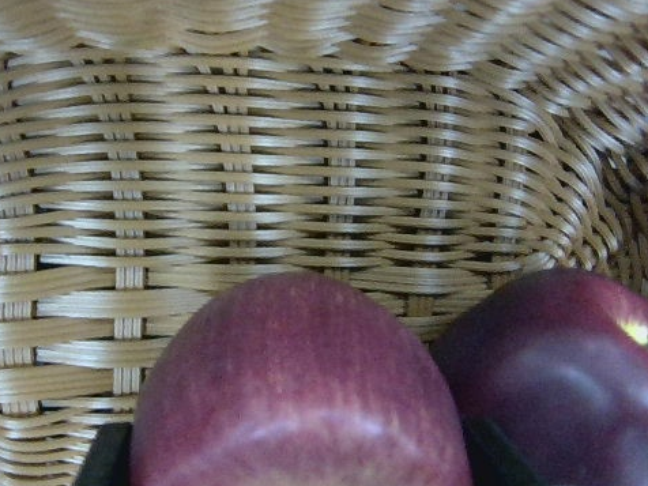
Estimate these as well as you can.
Homework: given the wrist camera view, must the robot's hand move up or down to point directly at the dark red apple near <296, 418>?
Answer: up
